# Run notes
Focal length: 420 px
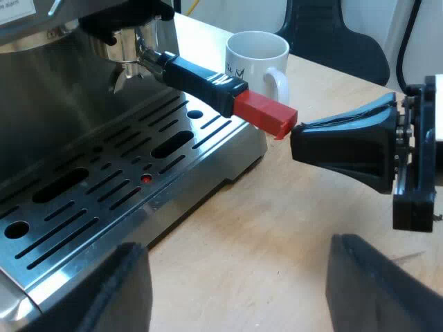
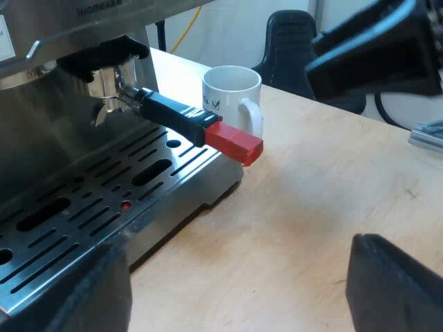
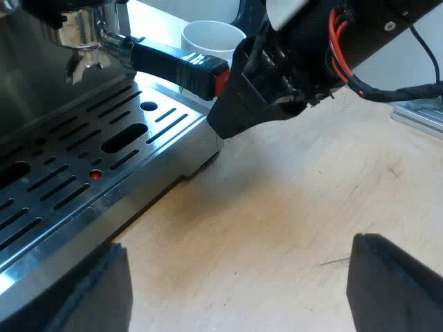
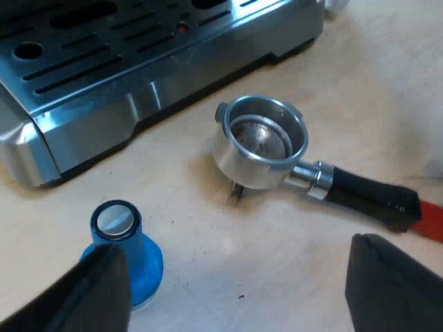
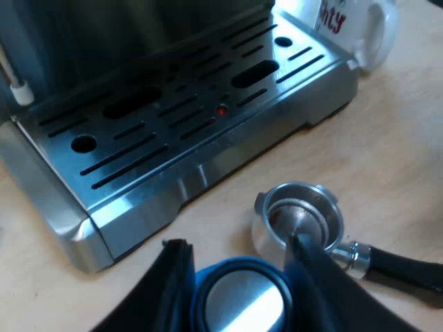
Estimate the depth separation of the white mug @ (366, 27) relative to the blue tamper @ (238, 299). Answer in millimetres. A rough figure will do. 367 millimeters
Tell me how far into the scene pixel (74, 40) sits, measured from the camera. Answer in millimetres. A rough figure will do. 333 millimeters
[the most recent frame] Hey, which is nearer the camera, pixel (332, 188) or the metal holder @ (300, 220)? the metal holder @ (300, 220)
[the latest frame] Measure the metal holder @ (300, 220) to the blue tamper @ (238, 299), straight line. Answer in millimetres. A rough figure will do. 223 millimeters
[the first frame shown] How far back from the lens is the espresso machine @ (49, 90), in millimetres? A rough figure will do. 382 millimeters
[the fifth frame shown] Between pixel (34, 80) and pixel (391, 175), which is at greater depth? pixel (391, 175)
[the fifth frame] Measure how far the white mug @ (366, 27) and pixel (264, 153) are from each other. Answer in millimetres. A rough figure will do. 188 millimeters
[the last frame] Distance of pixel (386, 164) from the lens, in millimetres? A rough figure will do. 412 millimeters
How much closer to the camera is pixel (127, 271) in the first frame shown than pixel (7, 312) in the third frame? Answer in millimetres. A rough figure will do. 194 millimeters
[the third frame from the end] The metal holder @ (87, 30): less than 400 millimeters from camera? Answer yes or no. yes
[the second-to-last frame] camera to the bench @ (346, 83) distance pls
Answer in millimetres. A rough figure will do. 418 millimeters
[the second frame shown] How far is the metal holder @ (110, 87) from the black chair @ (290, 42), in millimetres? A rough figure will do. 974 millimeters
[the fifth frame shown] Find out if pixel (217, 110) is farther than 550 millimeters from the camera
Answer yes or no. no
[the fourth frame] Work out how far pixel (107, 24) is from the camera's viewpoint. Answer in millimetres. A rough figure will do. 326 millimeters
